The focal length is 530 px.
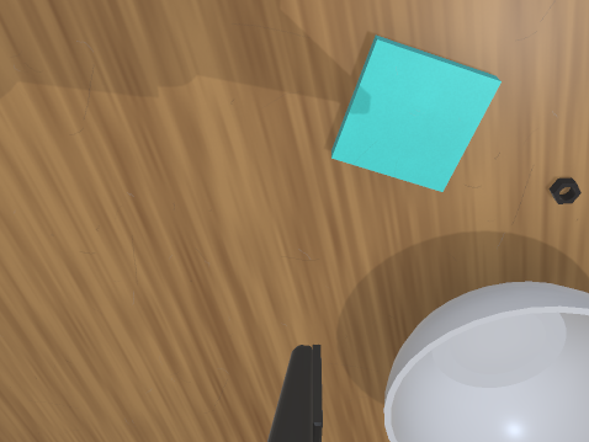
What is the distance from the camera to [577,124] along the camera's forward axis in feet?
0.675

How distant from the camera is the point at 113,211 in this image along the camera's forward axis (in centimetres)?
23.6

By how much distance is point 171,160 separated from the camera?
222 mm

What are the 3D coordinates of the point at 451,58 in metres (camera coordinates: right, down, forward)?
(0.058, -0.060, 0.194)

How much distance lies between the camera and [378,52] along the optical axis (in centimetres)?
18.7

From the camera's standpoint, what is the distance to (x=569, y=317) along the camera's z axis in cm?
24.7

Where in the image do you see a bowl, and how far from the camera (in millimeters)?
(516,388), 275 millimeters

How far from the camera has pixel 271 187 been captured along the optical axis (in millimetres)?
226

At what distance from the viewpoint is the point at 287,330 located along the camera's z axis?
0.270 metres

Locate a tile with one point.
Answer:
(413, 113)

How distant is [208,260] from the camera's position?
9.77 inches

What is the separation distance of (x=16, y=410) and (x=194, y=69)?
0.789 feet

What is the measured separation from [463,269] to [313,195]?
0.261 ft

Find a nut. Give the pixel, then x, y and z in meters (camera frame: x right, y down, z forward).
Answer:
[567, 196], at (0.113, -0.010, 0.219)

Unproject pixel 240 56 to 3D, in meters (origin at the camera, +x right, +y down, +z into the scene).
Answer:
(-0.020, -0.062, 0.197)
